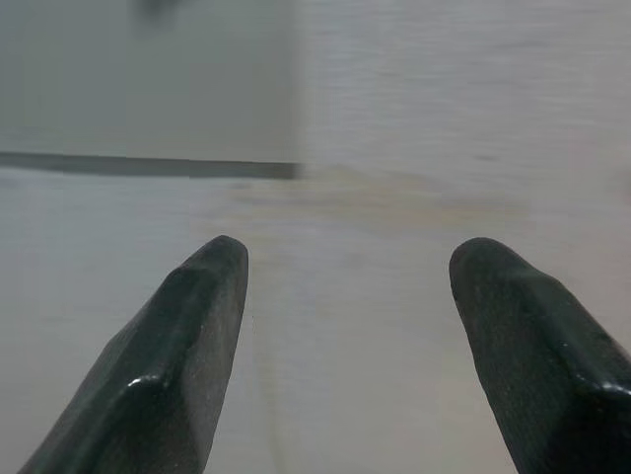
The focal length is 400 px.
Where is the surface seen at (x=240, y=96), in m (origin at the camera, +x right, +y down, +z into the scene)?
(-0.039, -0.070, 0.203)

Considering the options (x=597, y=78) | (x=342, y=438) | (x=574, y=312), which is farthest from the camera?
(x=342, y=438)

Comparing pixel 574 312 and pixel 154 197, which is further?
pixel 154 197

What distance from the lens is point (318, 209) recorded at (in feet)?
0.73

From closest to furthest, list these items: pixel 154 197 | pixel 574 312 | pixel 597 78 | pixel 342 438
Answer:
pixel 574 312, pixel 597 78, pixel 154 197, pixel 342 438

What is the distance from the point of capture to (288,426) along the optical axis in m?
0.30

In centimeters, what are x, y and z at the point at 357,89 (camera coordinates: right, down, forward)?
(2.0, -7.1, 19.4)

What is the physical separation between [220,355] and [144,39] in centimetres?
18.5

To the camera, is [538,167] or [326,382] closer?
[538,167]

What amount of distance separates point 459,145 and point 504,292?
139 millimetres

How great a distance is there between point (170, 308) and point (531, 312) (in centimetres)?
6.0

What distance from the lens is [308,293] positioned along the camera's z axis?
0.25 metres

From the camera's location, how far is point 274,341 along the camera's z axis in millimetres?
267

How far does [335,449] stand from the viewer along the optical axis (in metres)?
0.30

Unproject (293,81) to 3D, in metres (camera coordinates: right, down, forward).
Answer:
(-0.011, -0.076, 0.197)

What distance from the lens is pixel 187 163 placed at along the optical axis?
225 mm

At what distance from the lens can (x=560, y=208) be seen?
7.91 inches

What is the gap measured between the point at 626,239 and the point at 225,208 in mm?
214

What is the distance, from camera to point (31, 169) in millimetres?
245

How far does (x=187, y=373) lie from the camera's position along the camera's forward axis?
0.06m

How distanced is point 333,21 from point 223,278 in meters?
0.15

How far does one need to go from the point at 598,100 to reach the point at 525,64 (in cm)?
3.7
